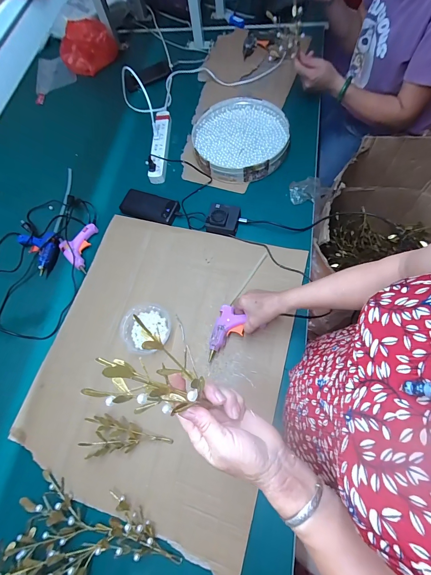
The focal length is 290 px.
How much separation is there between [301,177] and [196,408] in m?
0.679

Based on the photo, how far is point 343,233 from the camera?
3.574ft

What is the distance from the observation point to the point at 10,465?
1.967 feet

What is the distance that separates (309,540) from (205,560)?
329 millimetres

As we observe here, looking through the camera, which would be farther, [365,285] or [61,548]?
[61,548]

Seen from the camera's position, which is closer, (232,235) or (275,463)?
(275,463)

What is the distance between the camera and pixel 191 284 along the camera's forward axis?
2.254 ft

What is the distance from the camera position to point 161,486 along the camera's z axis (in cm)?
53.7

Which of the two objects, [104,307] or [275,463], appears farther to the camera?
[104,307]

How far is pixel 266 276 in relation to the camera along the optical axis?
67.2 centimetres

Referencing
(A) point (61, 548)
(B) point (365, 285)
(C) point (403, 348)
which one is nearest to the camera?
(C) point (403, 348)

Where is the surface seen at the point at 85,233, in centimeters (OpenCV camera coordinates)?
(-35.6, -14.9, 78.5)

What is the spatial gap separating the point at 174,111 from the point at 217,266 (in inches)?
25.17

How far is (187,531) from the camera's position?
51.3 cm

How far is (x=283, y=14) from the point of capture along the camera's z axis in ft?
3.435

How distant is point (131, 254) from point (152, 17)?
134.6cm

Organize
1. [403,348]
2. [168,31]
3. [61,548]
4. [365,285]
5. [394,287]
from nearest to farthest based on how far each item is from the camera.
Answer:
[403,348]
[394,287]
[365,285]
[61,548]
[168,31]

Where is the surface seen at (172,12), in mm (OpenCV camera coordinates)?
(-196, -1250, 1306)

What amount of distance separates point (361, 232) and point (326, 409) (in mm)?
885

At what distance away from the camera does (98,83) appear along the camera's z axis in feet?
3.798

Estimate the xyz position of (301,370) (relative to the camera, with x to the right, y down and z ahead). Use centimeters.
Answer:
(13.7, 13.2, 45.7)

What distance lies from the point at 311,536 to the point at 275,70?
3.757ft

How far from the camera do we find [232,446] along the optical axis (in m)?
0.280
